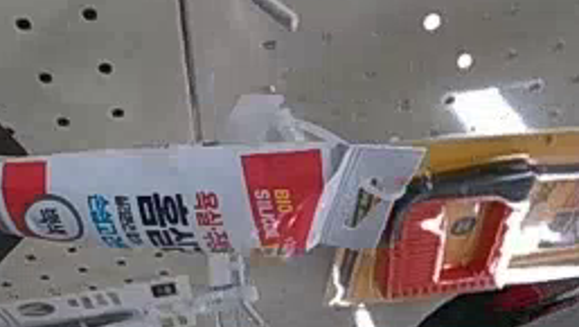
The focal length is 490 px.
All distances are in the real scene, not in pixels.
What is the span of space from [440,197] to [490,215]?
42mm

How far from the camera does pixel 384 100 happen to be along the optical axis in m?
0.302

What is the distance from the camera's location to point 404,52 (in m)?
0.280

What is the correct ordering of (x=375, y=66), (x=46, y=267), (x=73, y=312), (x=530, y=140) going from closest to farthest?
(x=73, y=312)
(x=530, y=140)
(x=375, y=66)
(x=46, y=267)

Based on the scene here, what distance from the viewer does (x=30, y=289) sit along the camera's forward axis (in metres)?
0.347

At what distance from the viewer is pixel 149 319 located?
256mm

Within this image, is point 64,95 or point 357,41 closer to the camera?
point 64,95

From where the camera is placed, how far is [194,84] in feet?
0.832

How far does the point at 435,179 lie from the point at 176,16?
0.469 ft

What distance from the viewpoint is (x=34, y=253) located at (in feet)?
1.039

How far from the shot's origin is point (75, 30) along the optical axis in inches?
8.39

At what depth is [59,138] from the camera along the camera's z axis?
25.3cm

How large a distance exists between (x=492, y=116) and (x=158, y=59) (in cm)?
22.3

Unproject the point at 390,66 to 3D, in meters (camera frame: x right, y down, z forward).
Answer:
(0.055, -0.053, 0.285)

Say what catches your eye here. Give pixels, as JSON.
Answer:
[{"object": "tube", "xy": [129, 204]}]

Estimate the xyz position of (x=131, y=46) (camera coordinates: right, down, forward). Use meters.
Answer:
(-0.075, -0.055, 0.227)

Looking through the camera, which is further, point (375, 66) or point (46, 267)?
point (46, 267)

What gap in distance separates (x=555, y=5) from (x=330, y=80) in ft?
0.406
